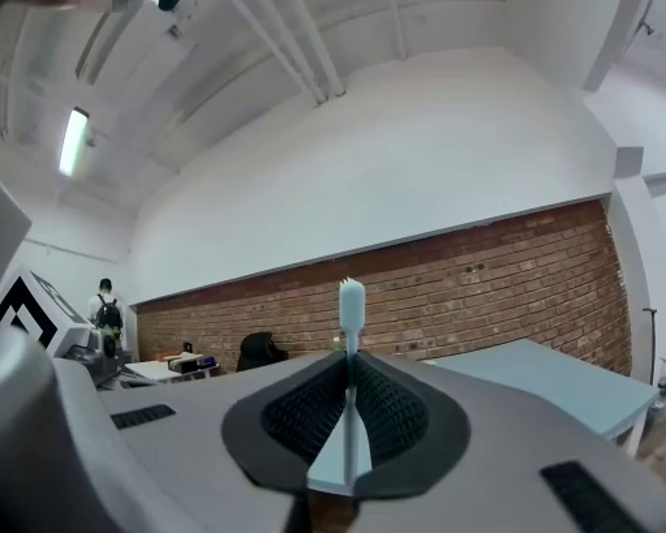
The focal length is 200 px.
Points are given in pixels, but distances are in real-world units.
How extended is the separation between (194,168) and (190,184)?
0.25 metres

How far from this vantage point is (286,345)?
1353 millimetres

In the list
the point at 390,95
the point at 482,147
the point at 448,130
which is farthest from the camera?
the point at 390,95

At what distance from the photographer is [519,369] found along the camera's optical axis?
0.54 metres

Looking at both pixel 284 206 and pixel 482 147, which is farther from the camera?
pixel 284 206

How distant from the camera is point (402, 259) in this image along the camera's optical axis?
112.0 centimetres

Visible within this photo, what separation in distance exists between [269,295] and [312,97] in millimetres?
1739

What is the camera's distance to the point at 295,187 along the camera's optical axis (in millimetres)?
1356

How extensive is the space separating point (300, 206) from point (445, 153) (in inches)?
39.14

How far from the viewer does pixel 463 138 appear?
36.45 inches

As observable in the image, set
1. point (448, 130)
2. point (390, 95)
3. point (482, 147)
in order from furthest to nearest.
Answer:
1. point (390, 95)
2. point (448, 130)
3. point (482, 147)

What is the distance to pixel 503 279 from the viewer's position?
870 mm

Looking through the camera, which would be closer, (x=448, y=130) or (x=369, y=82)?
(x=448, y=130)

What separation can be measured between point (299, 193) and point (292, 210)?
0.435 ft

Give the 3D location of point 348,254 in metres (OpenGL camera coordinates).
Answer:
(0.093, 0.069, -1.170)

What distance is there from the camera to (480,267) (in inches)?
36.76

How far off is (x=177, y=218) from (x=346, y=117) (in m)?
2.23

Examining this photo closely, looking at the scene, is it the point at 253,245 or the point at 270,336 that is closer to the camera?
the point at 270,336

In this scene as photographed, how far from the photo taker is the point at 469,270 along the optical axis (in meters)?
0.96

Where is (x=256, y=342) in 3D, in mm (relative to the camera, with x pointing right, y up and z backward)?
(-513, -503, -1247)

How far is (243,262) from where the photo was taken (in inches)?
56.89

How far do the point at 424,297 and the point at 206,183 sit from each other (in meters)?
2.40

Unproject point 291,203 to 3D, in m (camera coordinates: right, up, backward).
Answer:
(-0.298, 0.438, -1.342)
